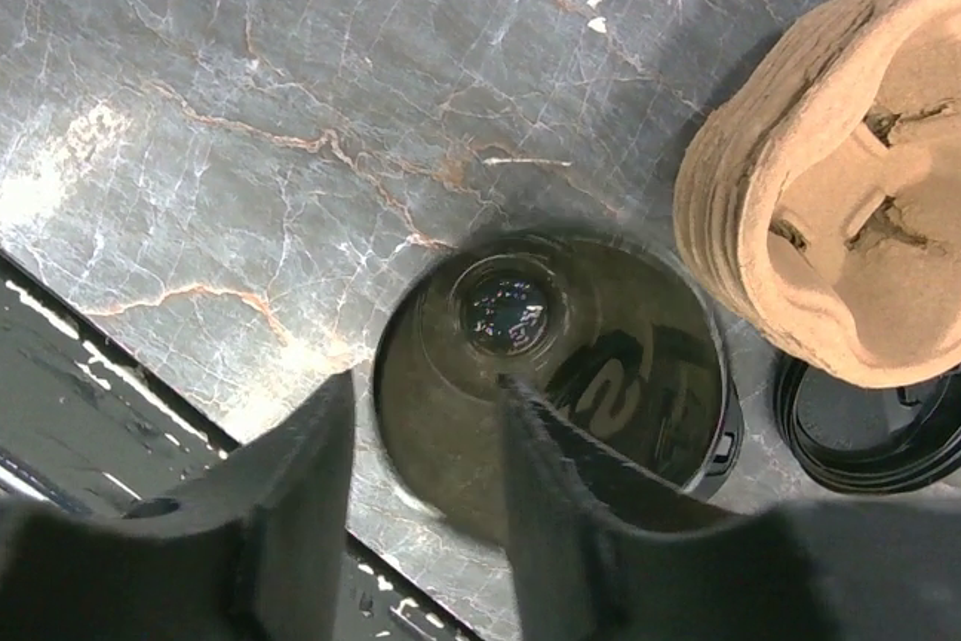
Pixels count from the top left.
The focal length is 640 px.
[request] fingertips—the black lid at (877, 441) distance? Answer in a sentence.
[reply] The black lid at (877, 441) is 24.3 centimeters away.
